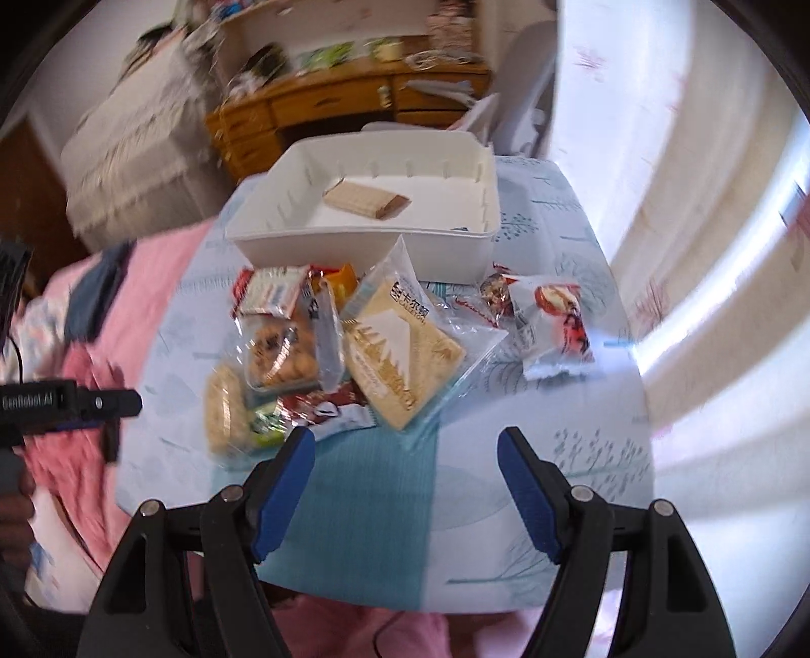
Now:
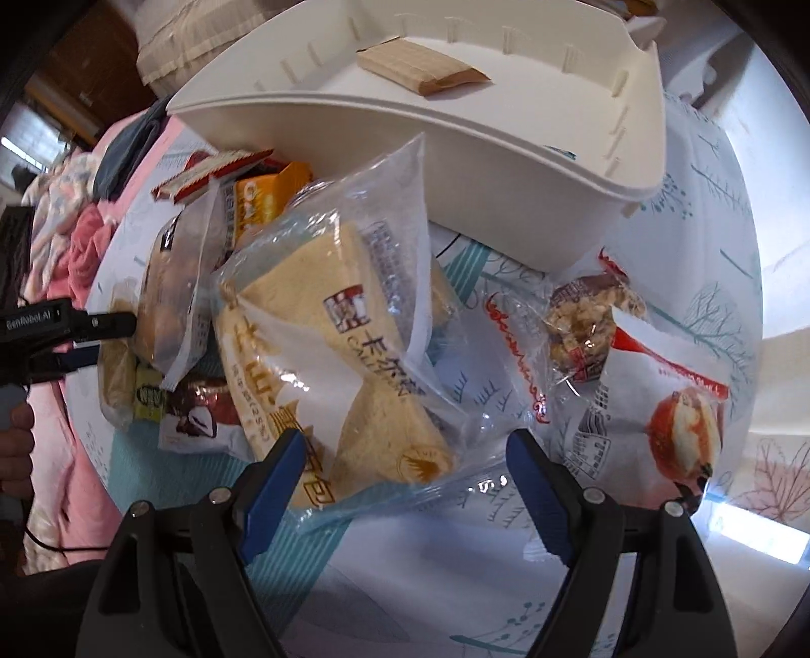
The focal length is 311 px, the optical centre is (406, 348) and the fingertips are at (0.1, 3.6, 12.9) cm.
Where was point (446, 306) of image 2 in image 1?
[441, 302]
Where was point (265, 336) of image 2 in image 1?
[370, 332]
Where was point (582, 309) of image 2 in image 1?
[494, 285]
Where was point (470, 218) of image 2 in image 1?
[433, 271]
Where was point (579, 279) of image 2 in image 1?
[488, 277]
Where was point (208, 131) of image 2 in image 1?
[252, 256]
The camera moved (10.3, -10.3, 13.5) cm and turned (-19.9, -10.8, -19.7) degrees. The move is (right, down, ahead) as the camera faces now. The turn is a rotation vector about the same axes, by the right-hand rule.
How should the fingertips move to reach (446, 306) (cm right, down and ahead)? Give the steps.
Same point in image 1: (441, 302)
Lens distortion: small
With the camera's turn undone = (441, 302) rotated by (19.9, 10.8, 19.7) degrees = (546, 206)
Disparity in x = 546 - 446 = 100 px
Pixels from centre = 546 - 406 = 140 px
Depth = (focal length * move right - pixels from centre * move ahead) / disparity = (311 * 10.3 - 140 * 13.5) / 100 = (3203.3 - 1890) / 100 = 1313.3 / 100 = 13.1 cm
Right of the camera = (x - centre x) * depth / focal length = (446 - 406) * 13.1 / 311 = 1.7 cm
Down from the camera = (y - centre y) * depth / focal length = (306 - 348) * 13.1 / 311 = -1.8 cm
From the fingertips = (right, down, depth) - fingertips = (1.7, -1.8, 13.1) - (0.1, 3.6, 12.9) = (1.6, -5.4, 0.2) cm
Between the fingers? no
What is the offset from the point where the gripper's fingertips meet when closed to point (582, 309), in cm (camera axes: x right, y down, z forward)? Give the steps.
Same point in image 1: (494, 285)
Lens distortion: significant, but it mostly cancels in the depth
With the camera's turn undone = (494, 285) rotated by (19.9, 10.8, 19.7) degrees = (620, 204)
Disparity in y = 204 - 309 = -105 px
Pixels from centre = 204 - 348 = -144 px
Depth = (focal length * move down - pixels from centre * move ahead) / disparity = (311 * (-10.3) - (-144) * 13.5) / (-105) = (-3203.3 - (-1944)) / (-105) = -1259.3 / (-105) = 12.0 cm
Right of the camera: about 7.7 cm
Down from the camera: about -1.7 cm
From the fingertips = (right, down, depth) - fingertips = (7.7, -1.7, 12.0) - (0.1, 3.6, 12.9) = (7.6, -5.3, -0.9) cm
Between the fingers? no
